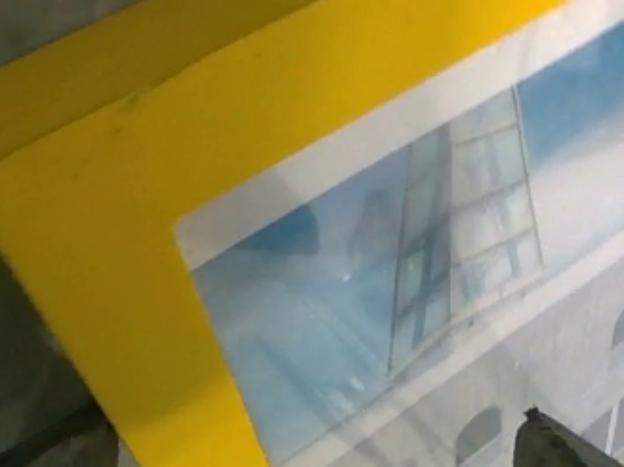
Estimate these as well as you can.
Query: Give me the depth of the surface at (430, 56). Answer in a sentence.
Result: The surface at (430, 56) lies at roughly 12.8 cm from the camera.
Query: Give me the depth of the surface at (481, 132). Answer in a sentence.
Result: From the lens, the surface at (481, 132) is about 15.6 cm away.
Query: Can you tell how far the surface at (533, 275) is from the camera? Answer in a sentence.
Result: In camera coordinates, the surface at (533, 275) has a depth of 19.4 cm.
